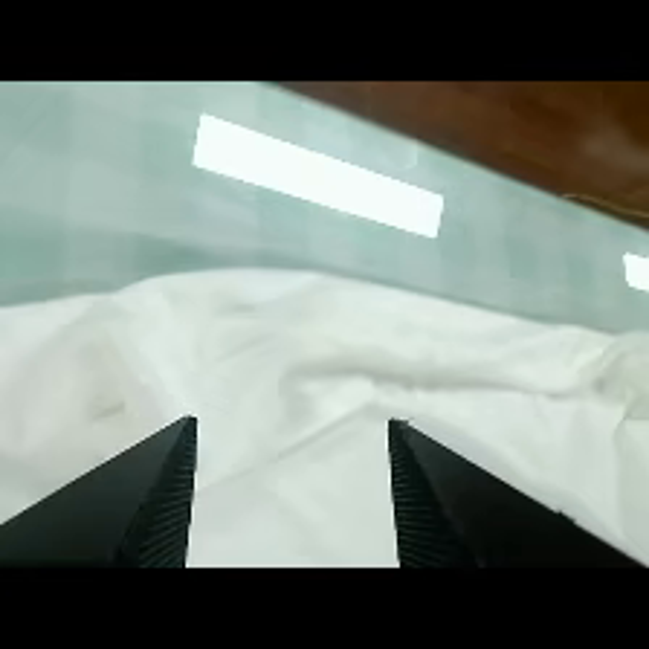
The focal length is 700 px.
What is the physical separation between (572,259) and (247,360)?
0.341 metres

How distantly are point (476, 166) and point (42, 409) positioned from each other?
0.392 meters

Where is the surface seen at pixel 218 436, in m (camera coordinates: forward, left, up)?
(0.376, 0.045, -0.054)

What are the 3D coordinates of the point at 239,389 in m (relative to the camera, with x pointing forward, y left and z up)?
(0.389, 0.036, -0.030)

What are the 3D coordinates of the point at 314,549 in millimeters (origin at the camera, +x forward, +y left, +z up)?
(393, -7, -121)

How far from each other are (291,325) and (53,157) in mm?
161

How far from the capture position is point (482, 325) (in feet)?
1.682

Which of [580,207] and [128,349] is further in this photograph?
[580,207]

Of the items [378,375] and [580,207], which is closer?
[378,375]

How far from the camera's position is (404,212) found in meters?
0.496

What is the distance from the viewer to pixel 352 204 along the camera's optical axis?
1.542ft

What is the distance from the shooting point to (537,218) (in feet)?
1.923

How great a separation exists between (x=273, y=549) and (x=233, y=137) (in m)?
0.245

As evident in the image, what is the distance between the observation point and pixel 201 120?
0.418 m

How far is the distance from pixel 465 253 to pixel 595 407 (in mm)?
173

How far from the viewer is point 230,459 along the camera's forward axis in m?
0.376

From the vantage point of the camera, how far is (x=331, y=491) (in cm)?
41.0

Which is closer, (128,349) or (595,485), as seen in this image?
(128,349)

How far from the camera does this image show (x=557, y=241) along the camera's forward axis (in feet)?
1.950

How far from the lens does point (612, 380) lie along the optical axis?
1.924ft

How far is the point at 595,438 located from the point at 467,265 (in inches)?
7.11
